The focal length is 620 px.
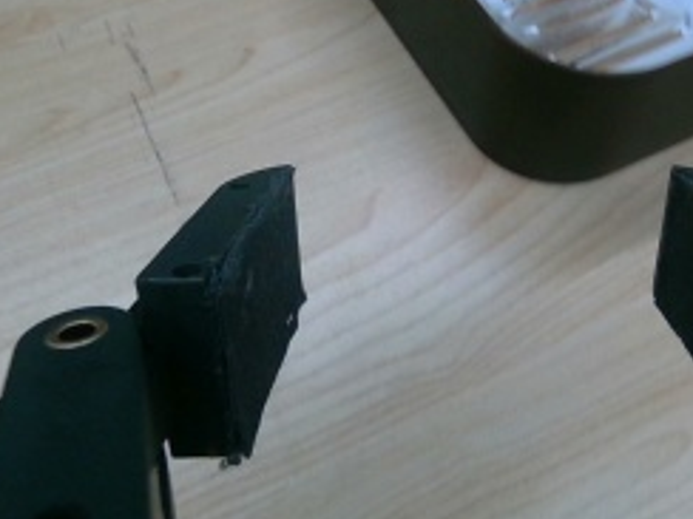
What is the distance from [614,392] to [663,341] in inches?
1.09

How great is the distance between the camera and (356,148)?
10.09 inches

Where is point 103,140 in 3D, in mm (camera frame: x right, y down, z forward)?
(-97, -49, 266)

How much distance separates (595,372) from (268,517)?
0.116 m

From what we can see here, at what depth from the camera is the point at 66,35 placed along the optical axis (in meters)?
0.296

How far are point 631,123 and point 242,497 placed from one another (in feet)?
0.597

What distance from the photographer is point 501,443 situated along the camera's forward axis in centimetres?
19.8

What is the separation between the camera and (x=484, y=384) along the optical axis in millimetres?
207

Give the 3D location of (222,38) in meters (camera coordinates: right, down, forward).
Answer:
(-0.056, -0.103, 0.291)

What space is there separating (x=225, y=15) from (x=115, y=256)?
0.131 metres

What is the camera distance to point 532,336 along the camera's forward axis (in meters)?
0.213

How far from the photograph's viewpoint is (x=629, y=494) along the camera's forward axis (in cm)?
18.7

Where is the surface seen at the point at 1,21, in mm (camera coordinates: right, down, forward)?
(-156, -110, 302)

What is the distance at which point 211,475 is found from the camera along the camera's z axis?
20.1 cm

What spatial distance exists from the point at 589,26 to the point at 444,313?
0.117 m

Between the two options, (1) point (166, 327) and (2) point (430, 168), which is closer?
(1) point (166, 327)

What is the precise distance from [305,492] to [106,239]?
119 millimetres

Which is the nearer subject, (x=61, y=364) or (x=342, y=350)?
(x=61, y=364)

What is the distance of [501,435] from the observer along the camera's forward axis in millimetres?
199

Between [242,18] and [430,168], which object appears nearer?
[430,168]

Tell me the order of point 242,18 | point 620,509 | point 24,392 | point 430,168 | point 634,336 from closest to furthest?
point 24,392 < point 620,509 < point 634,336 < point 430,168 < point 242,18

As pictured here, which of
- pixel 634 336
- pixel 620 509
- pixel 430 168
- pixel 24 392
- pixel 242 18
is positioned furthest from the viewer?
pixel 242 18

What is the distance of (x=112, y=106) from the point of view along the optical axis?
0.274 metres
